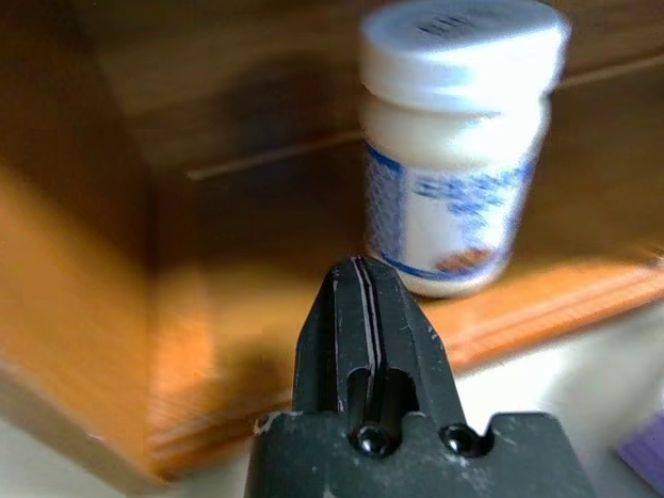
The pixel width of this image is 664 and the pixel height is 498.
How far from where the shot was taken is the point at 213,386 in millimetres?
137

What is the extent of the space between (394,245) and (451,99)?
0.054 metres

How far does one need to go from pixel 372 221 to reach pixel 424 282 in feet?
0.091

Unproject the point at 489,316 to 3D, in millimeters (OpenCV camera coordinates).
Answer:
(54, 23, 144)

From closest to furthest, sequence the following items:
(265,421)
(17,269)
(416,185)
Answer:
1. (265,421)
2. (17,269)
3. (416,185)

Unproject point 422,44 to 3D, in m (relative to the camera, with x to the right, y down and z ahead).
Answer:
(0.022, -0.050, 0.102)

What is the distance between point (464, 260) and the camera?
5.47 inches

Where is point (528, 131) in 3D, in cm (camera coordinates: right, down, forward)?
(5.4, -3.2, 11.5)

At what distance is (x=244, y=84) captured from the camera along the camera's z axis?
21.5 centimetres

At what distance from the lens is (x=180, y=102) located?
0.211 meters

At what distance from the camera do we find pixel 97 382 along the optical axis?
107mm

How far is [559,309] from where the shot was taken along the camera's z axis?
0.144m

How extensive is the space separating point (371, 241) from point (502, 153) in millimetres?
57

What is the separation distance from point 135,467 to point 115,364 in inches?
1.15

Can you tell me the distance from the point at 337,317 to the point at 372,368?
0.013 meters

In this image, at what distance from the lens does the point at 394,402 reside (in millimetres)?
71

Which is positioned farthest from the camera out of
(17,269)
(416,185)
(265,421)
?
(416,185)

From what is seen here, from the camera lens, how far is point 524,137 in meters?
0.115

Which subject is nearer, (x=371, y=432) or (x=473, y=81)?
(x=371, y=432)

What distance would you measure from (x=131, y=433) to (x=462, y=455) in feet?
0.320

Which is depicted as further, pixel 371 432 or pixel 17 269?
pixel 17 269

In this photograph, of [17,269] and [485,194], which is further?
[485,194]

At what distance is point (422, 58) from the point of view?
9.8 cm
